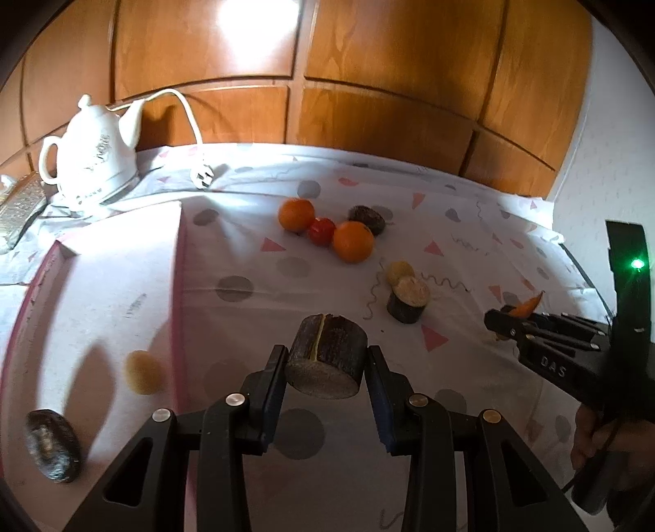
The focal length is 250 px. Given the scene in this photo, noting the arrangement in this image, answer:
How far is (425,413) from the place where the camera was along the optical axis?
0.069 metres

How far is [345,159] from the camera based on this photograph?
0.426 meters

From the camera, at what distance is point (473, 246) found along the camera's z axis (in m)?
0.313

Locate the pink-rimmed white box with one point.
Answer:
[102, 287]

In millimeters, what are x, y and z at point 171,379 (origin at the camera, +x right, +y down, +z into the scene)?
(-78, 48, 104)

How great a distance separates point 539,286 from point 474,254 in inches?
5.16

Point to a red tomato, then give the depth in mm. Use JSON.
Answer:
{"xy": [321, 231], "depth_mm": 238}

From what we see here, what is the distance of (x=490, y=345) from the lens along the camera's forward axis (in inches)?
7.59

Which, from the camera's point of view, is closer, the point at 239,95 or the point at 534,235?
the point at 239,95

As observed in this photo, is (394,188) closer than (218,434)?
No

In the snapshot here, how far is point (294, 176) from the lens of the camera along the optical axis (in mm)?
353

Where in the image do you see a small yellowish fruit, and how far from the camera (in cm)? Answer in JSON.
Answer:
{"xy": [400, 271], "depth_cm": 21.8}

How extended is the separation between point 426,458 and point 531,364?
115 mm

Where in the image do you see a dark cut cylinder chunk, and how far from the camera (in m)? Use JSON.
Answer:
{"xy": [326, 357], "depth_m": 0.096}

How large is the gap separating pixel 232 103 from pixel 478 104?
48.8 cm

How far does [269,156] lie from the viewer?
0.393m

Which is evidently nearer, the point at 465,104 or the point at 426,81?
the point at 426,81

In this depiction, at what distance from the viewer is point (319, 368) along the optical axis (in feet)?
0.315

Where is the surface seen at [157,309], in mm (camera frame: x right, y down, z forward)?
(-129, 18, 162)

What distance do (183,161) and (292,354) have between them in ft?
1.386

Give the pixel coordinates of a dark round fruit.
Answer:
[51,445]

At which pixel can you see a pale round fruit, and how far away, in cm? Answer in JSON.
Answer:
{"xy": [142, 371], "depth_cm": 11.1}

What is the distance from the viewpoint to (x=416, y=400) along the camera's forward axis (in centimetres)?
7.5
